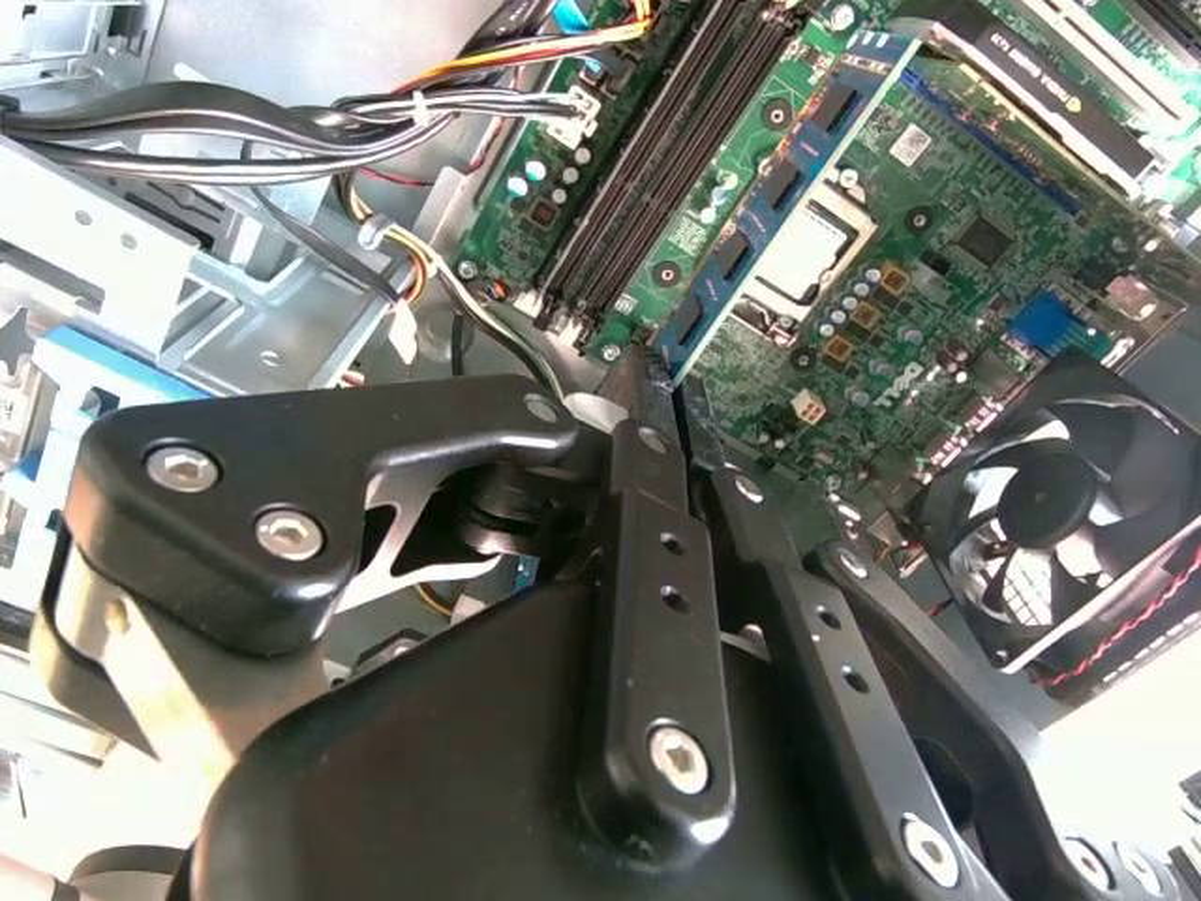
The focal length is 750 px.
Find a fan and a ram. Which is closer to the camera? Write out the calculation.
Fan: at (1053, 507), depth: about 25.4 cm
Ram: at (779, 186), depth: about 16.0 cm
Comparison: 16.0 < 25.4
Closer to the camera: ram
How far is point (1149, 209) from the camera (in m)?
0.23
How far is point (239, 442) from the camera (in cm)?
8.2
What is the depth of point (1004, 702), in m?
0.10
